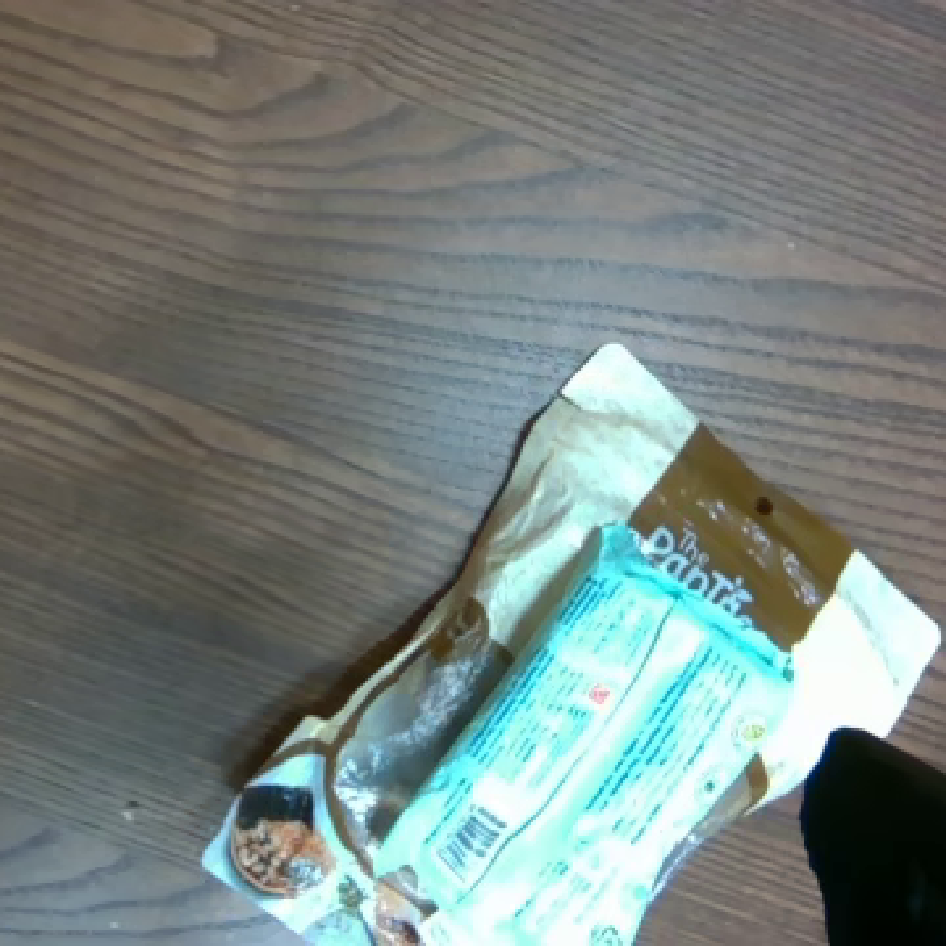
Q1. In the wrist camera image, does the gripper need to move up or down to point straight at the barcode?
A1. Down.

Q2. How far forward until the jaws are level with the barcode (mm)?
A2. Approximately 110 millimetres.

Q3. Check whether the barcode lies right of the TCP. True or false?
A3. True.

